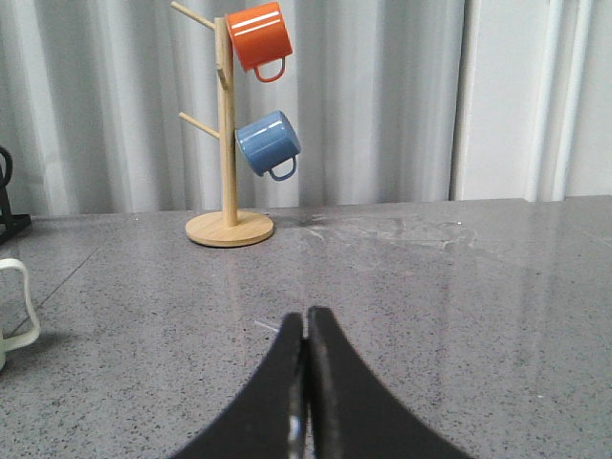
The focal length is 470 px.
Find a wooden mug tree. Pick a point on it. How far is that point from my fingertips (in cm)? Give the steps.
Where the fingertips would meet: at (312, 346), depth: about 11.7 cm
Wooden mug tree: at (232, 227), depth: about 65.6 cm
Ahead = object depth - fingertip depth = 65.6 - 11.7 = 53.9 cm
Right of the fingertips: about -10.9 cm
Down from the fingertips: about -2.1 cm
Total distance = sqrt(ahead^2 + right^2 + down^2) = sqrt(53.9^2 + (-10.9)^2 + (-2.1)^2) = 55.0 cm
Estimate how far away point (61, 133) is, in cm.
73.3
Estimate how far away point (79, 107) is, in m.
0.742
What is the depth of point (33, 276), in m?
0.547
